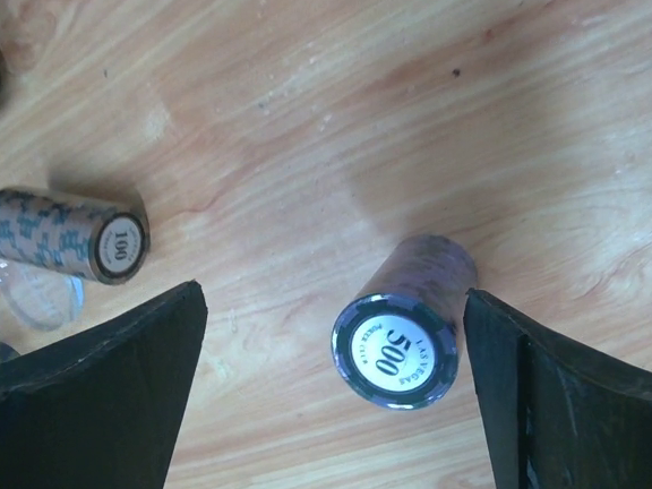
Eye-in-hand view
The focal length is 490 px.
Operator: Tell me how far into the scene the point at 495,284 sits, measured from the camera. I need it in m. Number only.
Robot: 0.198
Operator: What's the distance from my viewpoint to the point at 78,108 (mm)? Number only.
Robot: 249
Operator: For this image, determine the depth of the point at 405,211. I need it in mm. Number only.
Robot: 203
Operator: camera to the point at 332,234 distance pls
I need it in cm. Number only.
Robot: 21.9
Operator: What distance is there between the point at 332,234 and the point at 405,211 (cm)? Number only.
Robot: 3.6
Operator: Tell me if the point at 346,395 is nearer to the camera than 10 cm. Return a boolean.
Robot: false
